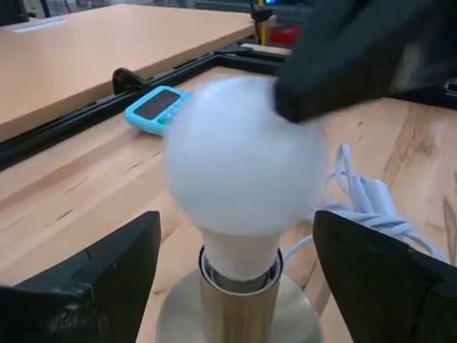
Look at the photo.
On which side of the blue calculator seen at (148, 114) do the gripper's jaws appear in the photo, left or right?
Right
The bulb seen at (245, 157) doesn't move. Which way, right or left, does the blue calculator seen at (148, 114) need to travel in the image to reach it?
Right
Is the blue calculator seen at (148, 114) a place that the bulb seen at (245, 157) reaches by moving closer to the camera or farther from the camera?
Farther
